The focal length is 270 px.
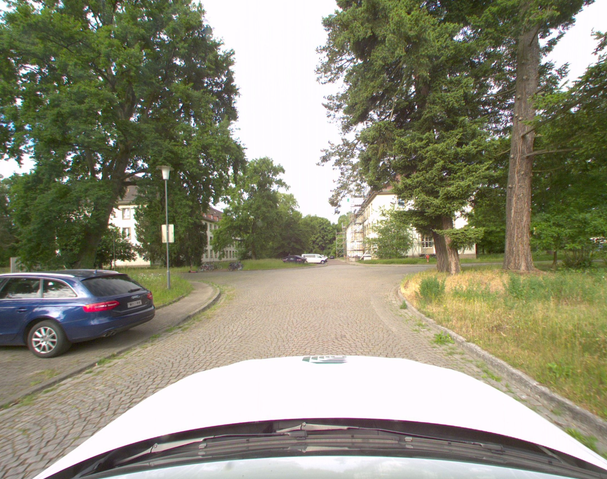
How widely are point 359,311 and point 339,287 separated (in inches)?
200

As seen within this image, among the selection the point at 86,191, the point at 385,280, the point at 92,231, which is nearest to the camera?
the point at 385,280

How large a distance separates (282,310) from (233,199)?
167 feet

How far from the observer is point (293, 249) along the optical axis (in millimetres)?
71127

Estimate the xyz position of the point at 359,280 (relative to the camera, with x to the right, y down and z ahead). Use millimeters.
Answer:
(3261, 2363, 15413)

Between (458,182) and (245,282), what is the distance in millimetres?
12871

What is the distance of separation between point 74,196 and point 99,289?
637 inches

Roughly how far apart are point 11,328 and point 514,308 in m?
9.21

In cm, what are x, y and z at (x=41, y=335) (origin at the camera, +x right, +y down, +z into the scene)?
(-447, 163, 490)

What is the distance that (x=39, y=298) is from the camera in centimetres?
505

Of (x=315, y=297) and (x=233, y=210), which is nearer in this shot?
(x=315, y=297)

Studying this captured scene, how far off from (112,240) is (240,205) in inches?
890

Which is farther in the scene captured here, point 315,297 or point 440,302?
point 315,297

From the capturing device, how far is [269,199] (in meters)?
61.8

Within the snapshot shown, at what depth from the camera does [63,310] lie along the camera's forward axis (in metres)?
4.85

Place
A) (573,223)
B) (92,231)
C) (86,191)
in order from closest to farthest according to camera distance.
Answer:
(573,223), (86,191), (92,231)

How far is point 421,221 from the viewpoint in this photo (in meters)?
12.4

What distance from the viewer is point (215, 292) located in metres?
12.4

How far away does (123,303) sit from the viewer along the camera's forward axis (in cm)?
536

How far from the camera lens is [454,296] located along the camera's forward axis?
6.67m

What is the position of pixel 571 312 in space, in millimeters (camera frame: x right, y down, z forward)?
(4915, 1317, 4615)

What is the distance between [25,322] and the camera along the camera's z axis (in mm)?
5031

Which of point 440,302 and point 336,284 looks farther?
point 336,284
